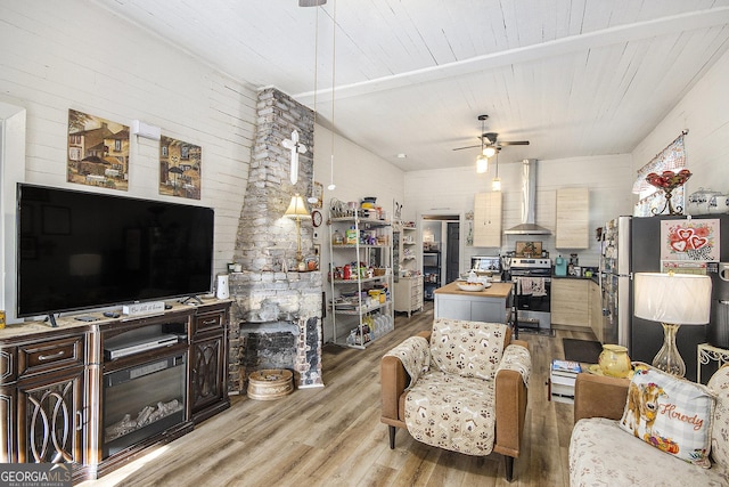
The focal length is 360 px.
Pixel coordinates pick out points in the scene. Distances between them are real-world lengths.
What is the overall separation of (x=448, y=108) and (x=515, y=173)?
3.21 metres

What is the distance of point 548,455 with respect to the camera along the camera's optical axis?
243 cm

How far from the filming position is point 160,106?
2.88 metres

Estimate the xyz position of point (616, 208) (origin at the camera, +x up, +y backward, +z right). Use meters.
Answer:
(0.59, -6.04, 4.23)

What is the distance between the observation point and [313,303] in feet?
11.8

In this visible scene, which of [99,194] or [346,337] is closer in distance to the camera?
[99,194]

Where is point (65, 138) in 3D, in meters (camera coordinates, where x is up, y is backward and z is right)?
(0.68, -2.32, -1.93)

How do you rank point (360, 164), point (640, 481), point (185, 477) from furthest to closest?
1. point (360, 164)
2. point (185, 477)
3. point (640, 481)

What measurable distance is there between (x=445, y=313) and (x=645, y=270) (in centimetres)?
187

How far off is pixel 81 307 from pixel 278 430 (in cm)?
159

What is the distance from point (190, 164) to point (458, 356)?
274cm

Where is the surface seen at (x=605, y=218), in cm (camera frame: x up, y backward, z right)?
(43, -611, 409)

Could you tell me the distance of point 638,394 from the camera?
182 cm

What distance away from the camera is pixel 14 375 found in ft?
6.07

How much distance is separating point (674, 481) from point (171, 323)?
3009mm

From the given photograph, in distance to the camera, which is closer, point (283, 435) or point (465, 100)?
point (283, 435)

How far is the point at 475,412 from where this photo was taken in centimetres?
214

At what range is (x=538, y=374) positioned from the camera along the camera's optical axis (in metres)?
3.90

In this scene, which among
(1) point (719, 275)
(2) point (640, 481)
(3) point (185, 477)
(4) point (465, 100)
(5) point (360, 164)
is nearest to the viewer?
(2) point (640, 481)

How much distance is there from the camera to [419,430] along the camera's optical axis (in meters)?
2.25

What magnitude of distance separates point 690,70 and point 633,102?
0.72m

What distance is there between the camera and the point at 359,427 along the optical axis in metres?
2.81

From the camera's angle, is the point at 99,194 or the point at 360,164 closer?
the point at 99,194
